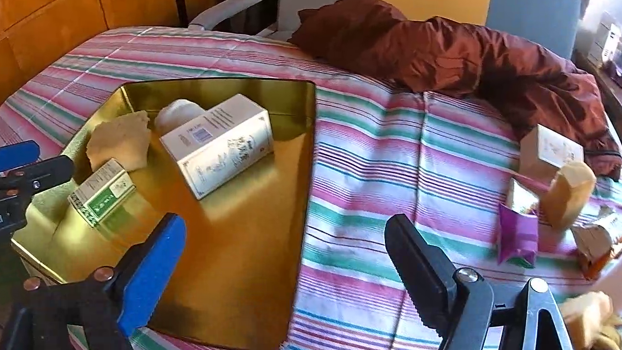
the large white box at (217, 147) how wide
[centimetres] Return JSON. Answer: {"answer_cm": 9.6}
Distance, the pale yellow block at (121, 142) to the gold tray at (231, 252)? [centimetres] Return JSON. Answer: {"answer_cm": 17.1}
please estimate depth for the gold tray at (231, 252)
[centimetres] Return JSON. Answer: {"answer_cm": 22.2}
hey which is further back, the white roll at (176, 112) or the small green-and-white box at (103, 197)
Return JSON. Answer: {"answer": "white roll"}
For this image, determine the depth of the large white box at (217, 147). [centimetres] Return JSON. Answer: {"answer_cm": 24.3}
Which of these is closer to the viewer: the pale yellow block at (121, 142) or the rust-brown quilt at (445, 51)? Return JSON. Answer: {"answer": "pale yellow block"}
